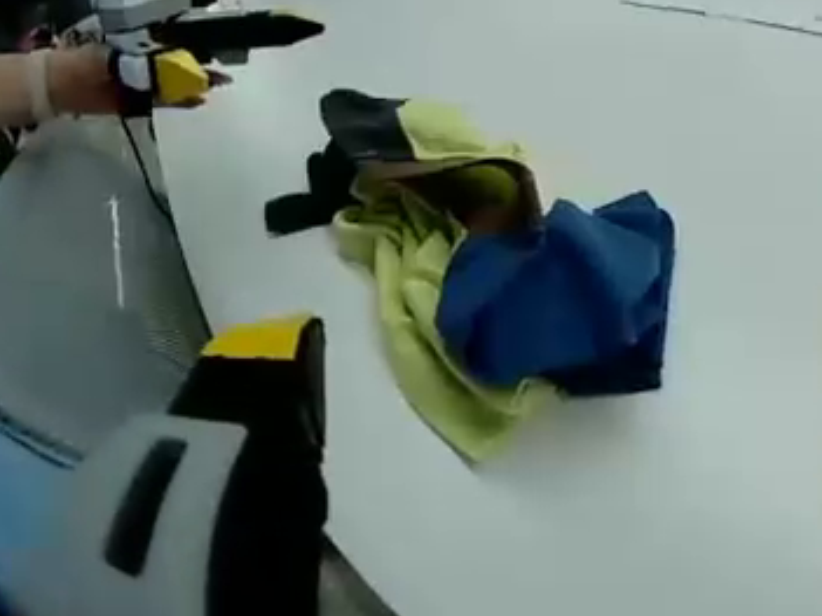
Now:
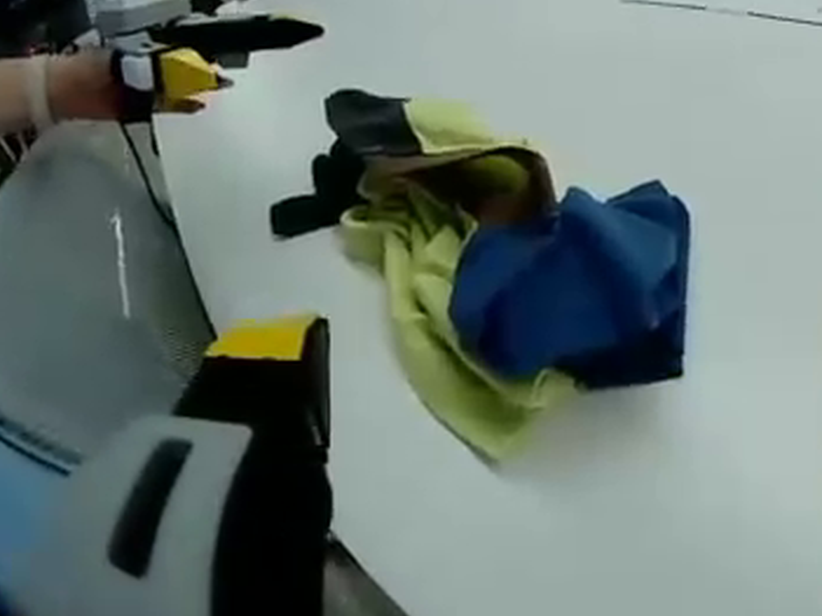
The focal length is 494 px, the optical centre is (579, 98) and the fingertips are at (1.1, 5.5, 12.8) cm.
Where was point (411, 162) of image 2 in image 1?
[403, 168]
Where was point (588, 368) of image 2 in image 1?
[570, 377]
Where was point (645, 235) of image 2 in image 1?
[628, 247]
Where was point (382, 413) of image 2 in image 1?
[373, 414]
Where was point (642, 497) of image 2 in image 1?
[623, 501]
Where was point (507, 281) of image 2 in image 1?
[494, 292]
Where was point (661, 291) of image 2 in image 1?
[642, 305]
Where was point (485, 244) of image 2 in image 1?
[474, 253]
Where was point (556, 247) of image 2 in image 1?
[541, 259]
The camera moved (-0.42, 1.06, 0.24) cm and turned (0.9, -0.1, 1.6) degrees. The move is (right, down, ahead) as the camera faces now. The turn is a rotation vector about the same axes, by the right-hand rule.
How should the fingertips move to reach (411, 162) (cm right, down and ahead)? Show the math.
In image 1: (403, 168)
Lens distortion: small
With the camera's turn undone = (403, 168) rotated by (-0.9, 0.1, -1.6) degrees = (406, 181)
Parallax in y = 181 - 162 = 19 px
Pixels from centre = 181 - 98 = 83 px
Depth = (focal length * move down - pixels from centre * move ahead) / parallax = (494 * 1.06 - 83 * 0.24) / 19 = (523.64 - 19.92) / 19 = 503.72 / 19 = 26.5 cm
Right of the camera: about -9.5 cm
Down from the camera: about 3.6 cm
Offset = (right, down, depth) - fingertips = (-9.5, 3.6, 26.5) - (1.1, 5.5, 12.8) = (-10.6, -1.9, 13.7) cm
If I closed now, would that point be between the fingertips? no
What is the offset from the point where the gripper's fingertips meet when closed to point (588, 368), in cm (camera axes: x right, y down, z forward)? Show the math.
In image 1: (570, 377)
Lens distortion: too large to triangulate
Depth by eye: about 19.3 cm
Right of the camera: about 0.4 cm
Down from the camera: about 11.8 cm
Offset = (right, down, depth) - fingertips = (0.4, 11.8, 19.3) - (1.1, 5.5, 12.8) = (-0.7, 6.3, 6.5) cm
If I closed now, would that point be between the fingertips? no
